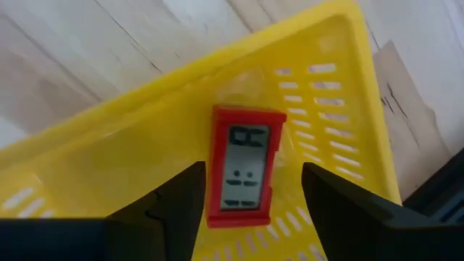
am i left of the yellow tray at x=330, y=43 yes
